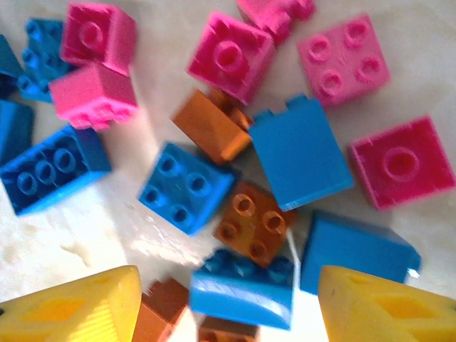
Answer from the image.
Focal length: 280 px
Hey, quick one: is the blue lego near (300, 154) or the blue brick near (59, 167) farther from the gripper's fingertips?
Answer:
blue brick
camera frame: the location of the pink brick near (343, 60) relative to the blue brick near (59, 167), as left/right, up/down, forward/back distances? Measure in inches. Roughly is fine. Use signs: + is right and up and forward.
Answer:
(6, 2, -2)
